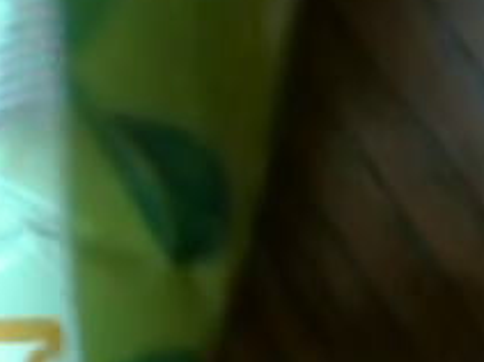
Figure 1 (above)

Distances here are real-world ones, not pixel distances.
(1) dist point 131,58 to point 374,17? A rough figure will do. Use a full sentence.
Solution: As the crow flies, point 131,58 to point 374,17 is 2 inches.
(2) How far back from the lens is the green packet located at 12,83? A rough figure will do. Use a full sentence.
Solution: The green packet located at 12,83 appears at a camera distance of 2 inches.
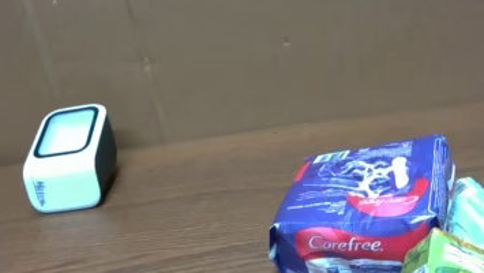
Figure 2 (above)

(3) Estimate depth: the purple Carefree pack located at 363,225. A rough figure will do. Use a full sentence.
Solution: The depth of the purple Carefree pack located at 363,225 is 12 inches.
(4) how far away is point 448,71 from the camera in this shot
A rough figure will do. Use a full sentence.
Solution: Looking through the camera, point 448,71 is about 23 inches away.
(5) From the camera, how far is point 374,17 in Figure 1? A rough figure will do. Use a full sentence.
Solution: The photo places point 374,17 in Figure 1 at a depth of 4 inches.
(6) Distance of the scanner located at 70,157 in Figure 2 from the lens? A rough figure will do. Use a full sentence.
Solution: The camera is separated from the scanner located at 70,157 in Figure 2 by 20 inches.
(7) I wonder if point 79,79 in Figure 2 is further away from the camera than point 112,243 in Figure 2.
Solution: yes
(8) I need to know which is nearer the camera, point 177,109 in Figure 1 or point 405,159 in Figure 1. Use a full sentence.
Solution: From the camera's viewpoint, the closer of point 177,109 in Figure 1 and point 405,159 in Figure 1 is point 177,109 in Figure 1.
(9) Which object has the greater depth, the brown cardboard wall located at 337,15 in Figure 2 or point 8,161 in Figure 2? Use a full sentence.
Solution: Comparing point 8,161 in Figure 2 and the brown cardboard wall located at 337,15 in Figure 2, the more distant object is point 8,161 in Figure 2.
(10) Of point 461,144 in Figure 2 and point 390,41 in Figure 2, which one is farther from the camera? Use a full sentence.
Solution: Between point 390,41 in Figure 2 and point 461,144 in Figure 2, the greater distance from the camera belongs to point 390,41 in Figure 2.
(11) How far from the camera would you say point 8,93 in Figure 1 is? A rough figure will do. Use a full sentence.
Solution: In camera coordinates, point 8,93 in Figure 1 has a depth of 2 inches.
